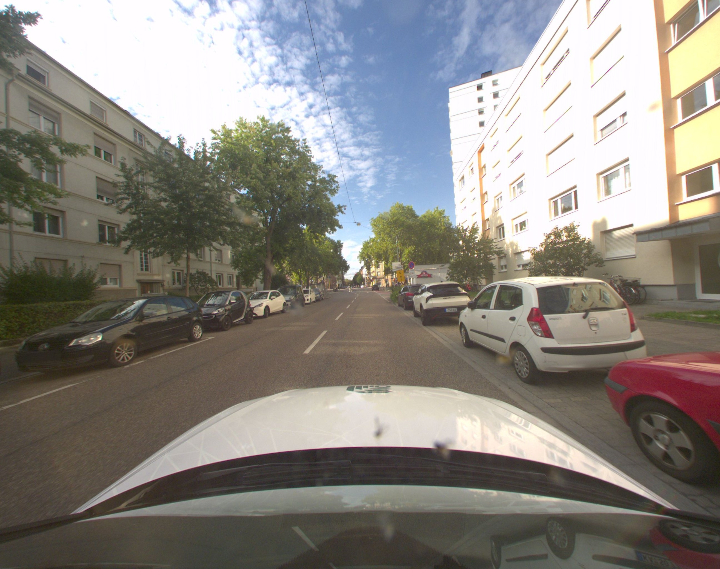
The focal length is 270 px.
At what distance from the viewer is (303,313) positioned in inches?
618

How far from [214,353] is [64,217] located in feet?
63.1

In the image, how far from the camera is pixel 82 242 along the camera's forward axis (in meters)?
17.5

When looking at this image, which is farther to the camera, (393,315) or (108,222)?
(108,222)

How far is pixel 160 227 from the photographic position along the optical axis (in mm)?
13085

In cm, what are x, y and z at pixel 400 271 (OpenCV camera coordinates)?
(274, -87, 2095)

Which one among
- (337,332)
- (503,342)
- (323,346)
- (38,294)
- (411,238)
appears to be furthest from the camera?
(411,238)

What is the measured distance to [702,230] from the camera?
25.9 ft

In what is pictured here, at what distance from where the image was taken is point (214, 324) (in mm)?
9807

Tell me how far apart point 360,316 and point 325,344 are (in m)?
6.37

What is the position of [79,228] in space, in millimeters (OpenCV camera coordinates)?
(-18482, -3483, 17420)

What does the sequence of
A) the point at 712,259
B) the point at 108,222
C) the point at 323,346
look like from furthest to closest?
the point at 108,222 > the point at 712,259 > the point at 323,346

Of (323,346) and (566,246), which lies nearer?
(323,346)

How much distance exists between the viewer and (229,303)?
10.4 metres

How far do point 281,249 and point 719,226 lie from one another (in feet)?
90.2

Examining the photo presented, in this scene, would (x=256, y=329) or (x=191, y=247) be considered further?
(x=191, y=247)

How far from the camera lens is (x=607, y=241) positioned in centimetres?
1280

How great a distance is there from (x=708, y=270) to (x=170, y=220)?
22.3m

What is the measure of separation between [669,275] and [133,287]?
3159cm

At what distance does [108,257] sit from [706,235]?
104 ft

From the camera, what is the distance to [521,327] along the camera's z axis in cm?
400

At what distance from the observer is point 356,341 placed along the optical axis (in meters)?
7.28

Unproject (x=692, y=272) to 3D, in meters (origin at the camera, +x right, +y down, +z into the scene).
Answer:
(11.79, -0.37, 9.69)
